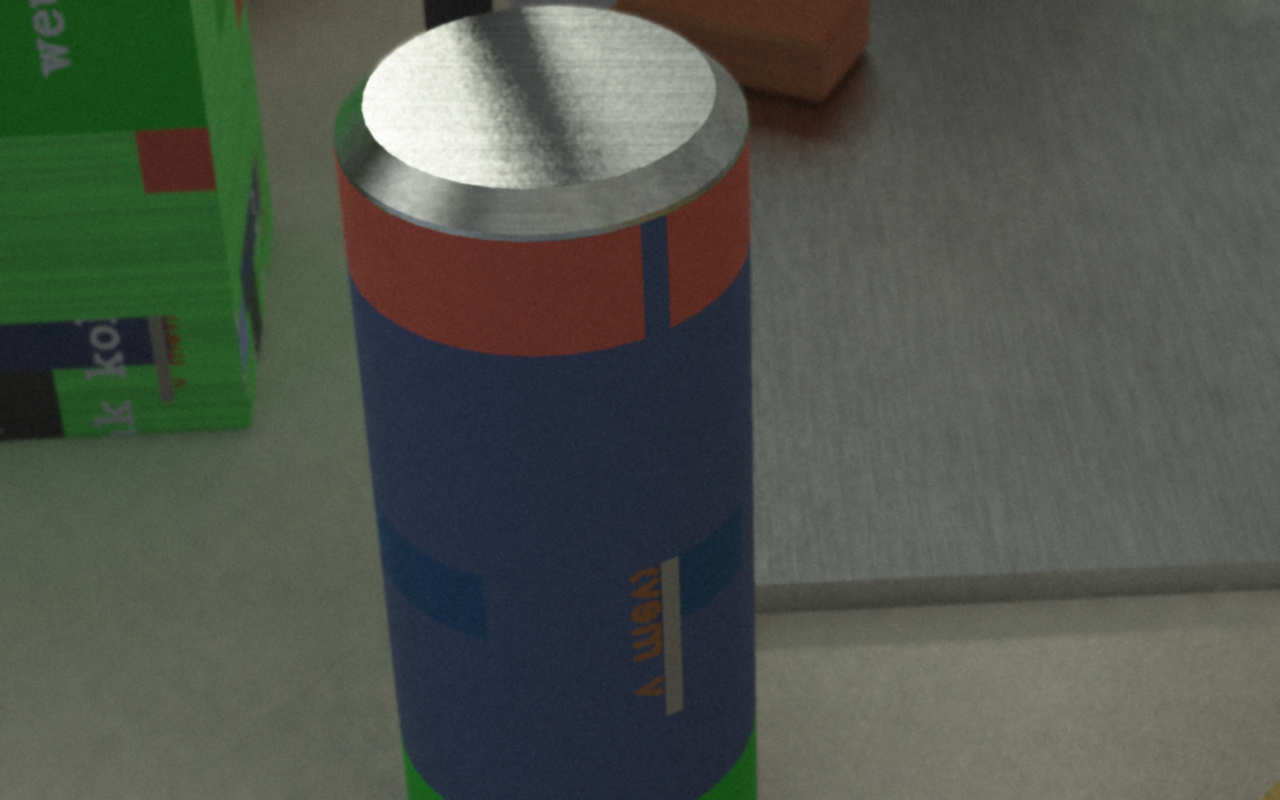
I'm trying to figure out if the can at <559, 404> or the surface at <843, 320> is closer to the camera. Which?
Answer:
the can at <559, 404>
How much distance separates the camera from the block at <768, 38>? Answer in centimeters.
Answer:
60.4cm
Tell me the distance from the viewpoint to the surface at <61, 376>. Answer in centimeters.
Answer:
52.5cm
